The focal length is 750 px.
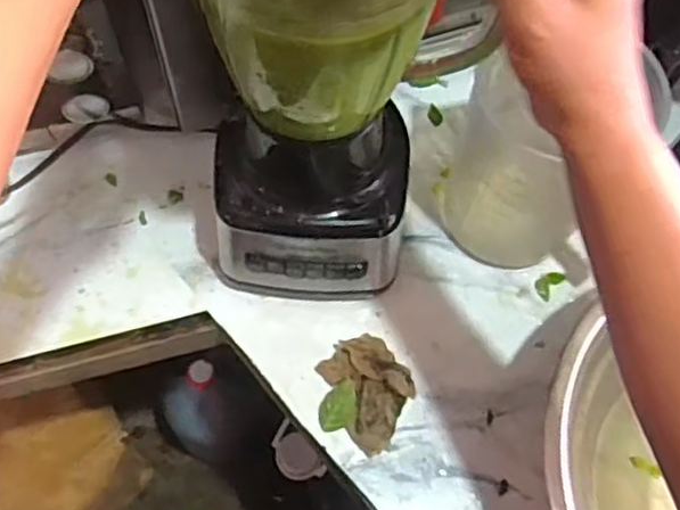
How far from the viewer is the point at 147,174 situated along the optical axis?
0.713 metres

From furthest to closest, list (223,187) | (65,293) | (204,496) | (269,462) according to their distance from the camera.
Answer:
(204,496) > (269,462) > (65,293) > (223,187)

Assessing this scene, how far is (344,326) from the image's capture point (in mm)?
669

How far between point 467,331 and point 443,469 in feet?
0.389

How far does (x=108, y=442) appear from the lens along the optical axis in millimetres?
1011

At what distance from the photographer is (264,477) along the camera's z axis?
1085 mm

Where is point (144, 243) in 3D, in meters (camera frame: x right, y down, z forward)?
(-0.185, -0.011, 0.691)

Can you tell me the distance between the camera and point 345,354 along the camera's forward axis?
2.144 ft

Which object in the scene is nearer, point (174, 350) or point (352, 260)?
point (352, 260)

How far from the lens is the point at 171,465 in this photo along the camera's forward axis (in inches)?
49.24

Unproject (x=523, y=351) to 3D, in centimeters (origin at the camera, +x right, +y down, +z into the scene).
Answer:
(15.3, 8.0, 67.1)

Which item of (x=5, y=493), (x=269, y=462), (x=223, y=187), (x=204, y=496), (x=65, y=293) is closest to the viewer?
(x=223, y=187)

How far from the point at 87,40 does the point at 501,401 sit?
45.4 cm

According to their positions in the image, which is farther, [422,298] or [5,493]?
[5,493]

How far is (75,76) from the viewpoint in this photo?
60.1 centimetres

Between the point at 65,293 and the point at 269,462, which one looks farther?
the point at 269,462

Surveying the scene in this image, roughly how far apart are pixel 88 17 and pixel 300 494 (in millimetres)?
732

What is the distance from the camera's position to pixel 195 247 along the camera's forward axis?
68.8cm

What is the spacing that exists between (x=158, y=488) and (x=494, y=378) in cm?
78.0

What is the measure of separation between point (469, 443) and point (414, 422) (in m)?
0.046

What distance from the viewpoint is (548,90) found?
33.1 cm

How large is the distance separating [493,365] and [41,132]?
1.507ft

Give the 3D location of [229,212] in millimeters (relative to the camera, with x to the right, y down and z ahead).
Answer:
(-88, -34, 585)
